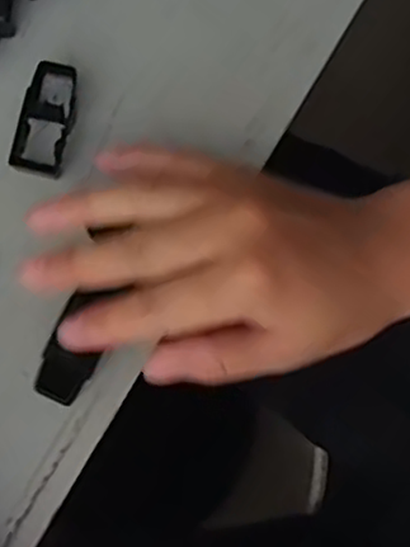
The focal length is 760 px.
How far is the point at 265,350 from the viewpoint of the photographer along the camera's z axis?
11.64 inches

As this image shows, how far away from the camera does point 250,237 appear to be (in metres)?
0.277

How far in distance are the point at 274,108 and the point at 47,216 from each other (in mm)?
122

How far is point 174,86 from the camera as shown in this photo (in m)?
0.346

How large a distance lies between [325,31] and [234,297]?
0.499ft

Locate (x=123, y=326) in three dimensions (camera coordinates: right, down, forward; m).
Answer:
(-0.031, 0.020, 0.289)

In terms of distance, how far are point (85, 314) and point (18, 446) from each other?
0.077 metres

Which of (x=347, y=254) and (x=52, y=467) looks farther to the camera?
(x=52, y=467)

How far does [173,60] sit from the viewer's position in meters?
0.348

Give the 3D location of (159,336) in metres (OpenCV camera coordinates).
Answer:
(-0.018, 0.023, 0.288)

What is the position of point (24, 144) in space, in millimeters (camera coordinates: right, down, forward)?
(-80, -58, 327)

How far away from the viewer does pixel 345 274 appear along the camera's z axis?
0.289m

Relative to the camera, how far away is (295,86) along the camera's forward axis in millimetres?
351

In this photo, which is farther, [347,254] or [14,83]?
[14,83]

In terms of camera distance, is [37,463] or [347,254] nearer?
[347,254]

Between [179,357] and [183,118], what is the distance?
4.49 inches

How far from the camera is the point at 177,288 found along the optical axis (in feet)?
0.932

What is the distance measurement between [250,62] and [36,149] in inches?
4.27

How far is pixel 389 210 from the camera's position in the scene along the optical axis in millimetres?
320

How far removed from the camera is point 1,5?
1.078ft

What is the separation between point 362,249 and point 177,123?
0.100m
